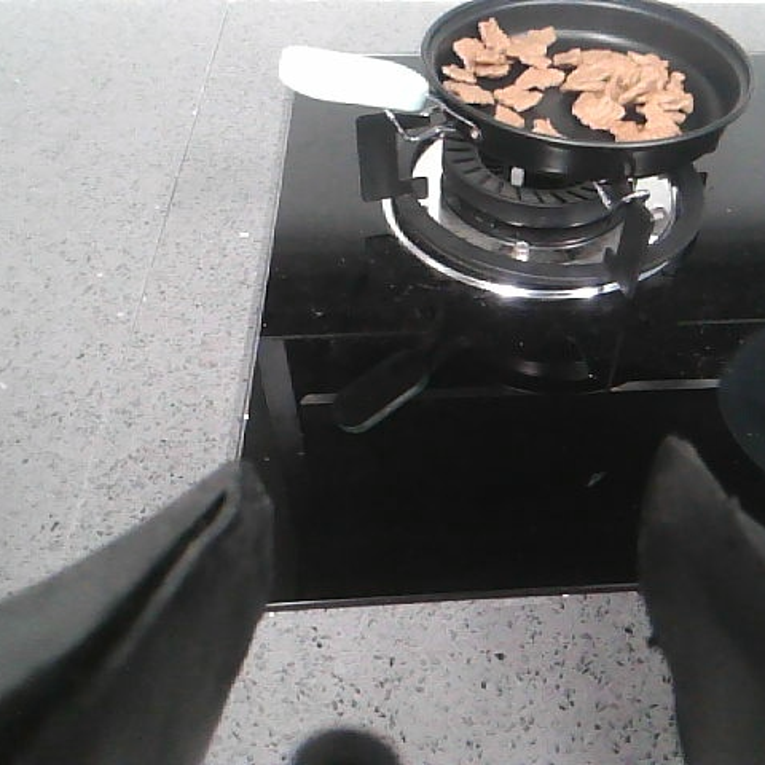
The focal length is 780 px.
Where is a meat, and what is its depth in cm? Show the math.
Pixel: (521, 99)
Endpoints: (494, 92), (536, 103)
Span in the image = sqrt((536 - 494)**2 + (103 - 92)**2) = 43 px
Actual span ~ 2.2 cm
Distance = focal length * actual span / span in the image = 780 * 2.2 / 43 = 39.9 cm
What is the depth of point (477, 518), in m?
0.309
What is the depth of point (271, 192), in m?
0.454
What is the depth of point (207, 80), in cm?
53.7
